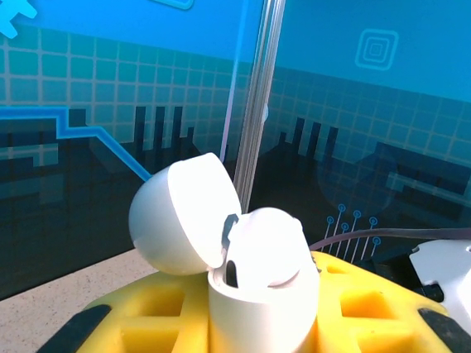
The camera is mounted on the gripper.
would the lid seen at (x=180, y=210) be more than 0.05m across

no

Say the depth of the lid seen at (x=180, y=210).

5.4cm

